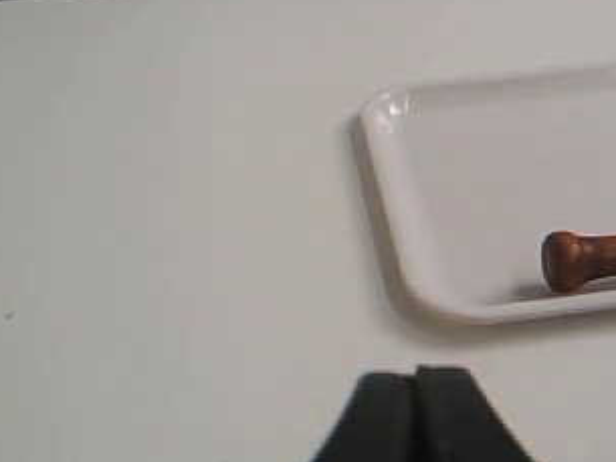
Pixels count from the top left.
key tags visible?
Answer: No
If I'm looking through this camera, how far away is the spot at (483, 9)? Answer in a sentence.
Answer: The distance between the lens and the spot at (483, 9) is 58.6 centimetres.
What depth does the camera see the tray at (449, 162) at? Answer in a sentence.
Answer: The camera sees the tray at (449, 162) at a depth of 46.8 centimetres.
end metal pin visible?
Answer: No
